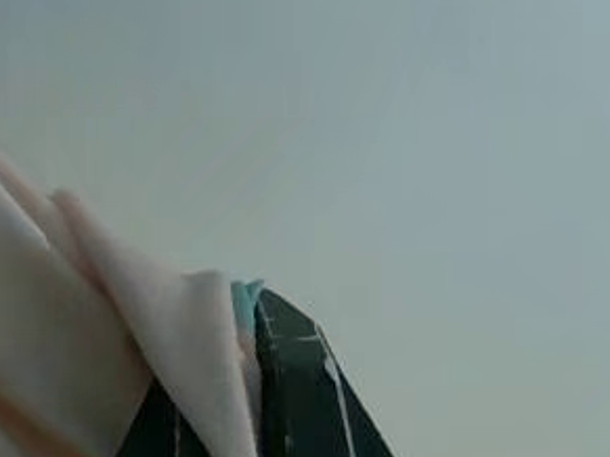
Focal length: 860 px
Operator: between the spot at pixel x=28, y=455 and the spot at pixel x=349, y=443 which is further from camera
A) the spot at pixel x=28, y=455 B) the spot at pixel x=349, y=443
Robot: A)
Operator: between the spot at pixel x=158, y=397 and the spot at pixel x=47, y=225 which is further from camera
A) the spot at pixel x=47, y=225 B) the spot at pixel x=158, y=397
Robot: A)
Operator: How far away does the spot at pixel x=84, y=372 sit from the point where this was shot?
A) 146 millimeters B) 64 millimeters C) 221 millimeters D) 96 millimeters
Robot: D)
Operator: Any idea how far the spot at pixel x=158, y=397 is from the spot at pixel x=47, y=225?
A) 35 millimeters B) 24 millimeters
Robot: A)
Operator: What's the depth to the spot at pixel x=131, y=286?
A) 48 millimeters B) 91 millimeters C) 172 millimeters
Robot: B)
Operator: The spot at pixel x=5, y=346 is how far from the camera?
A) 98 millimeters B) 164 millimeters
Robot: A)
